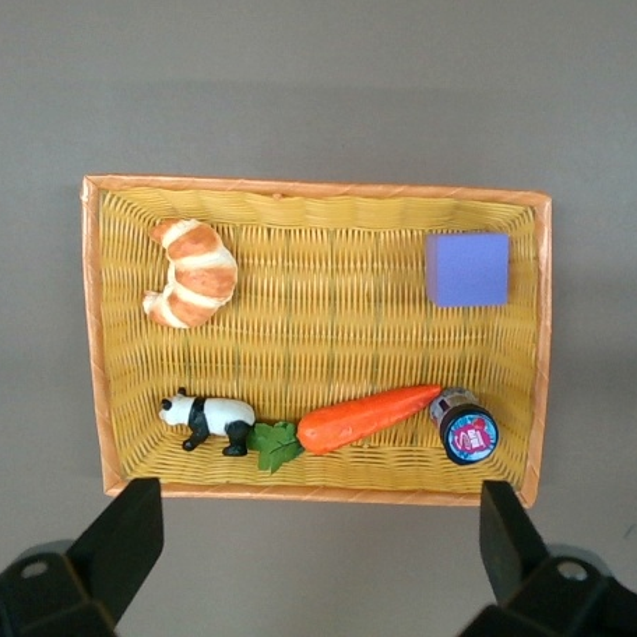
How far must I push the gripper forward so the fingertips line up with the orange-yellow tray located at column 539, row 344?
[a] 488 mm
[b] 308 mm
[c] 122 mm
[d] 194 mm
b

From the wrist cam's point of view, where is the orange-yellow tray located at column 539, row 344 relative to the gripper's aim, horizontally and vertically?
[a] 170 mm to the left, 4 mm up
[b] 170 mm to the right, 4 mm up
b

